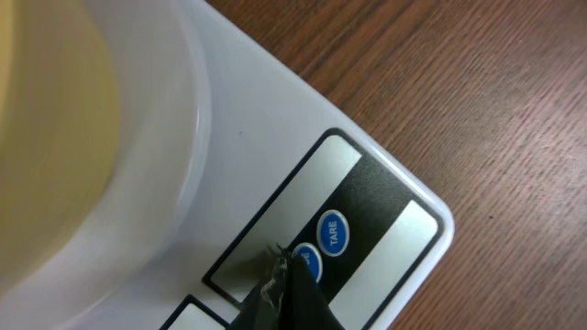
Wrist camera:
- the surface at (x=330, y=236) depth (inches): 4
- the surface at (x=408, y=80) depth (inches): 5
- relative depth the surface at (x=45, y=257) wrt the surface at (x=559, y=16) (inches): -2
